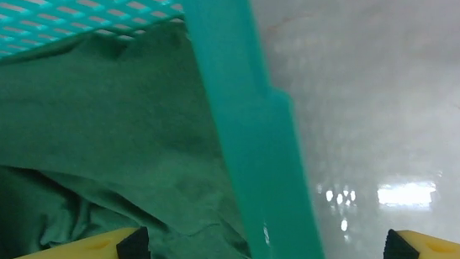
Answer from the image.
Work out how far the green t-shirt seen at (96,127) is from the camera's viewpoint. Tell me briefly.
Around 18.5 centimetres.

does the tool need to go right to center on the green t-shirt seen at (96,127)
No

